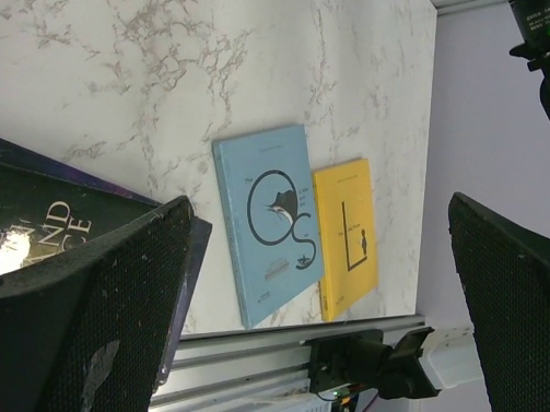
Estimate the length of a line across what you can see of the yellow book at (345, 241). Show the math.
Physical size ~ 21.5 cm
Edge pixels: (341, 165), (350, 305)
Apparent size = sqrt((350 - 341)**2 + (305 - 165)**2) = 140 px
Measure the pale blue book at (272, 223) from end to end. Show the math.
Physical size ~ 21.3 cm
Edge pixels: (257, 133), (286, 302)
Apparent size = sqrt((286 - 257)**2 + (302 - 133)**2) = 171 px
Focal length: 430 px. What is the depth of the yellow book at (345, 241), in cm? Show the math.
Depth = focal length * physical size / apparent size = 430 * 21.5 / 140 = 66.0 cm
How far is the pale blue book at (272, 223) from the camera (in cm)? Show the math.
Depth = focal length * physical size / apparent size = 430 * 21.3 / 171 = 53.6 cm
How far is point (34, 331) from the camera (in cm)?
7.0
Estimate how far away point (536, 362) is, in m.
0.089
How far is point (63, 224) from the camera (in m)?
0.302
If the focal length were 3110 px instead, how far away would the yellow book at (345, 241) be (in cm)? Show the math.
Depth = focal length * physical size / apparent size = 3110 * 21.5 / 140 = 477.6 cm
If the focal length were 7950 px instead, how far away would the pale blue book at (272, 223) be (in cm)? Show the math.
Depth = focal length * physical size / apparent size = 7950 * 21.3 / 171 = 990.3 cm
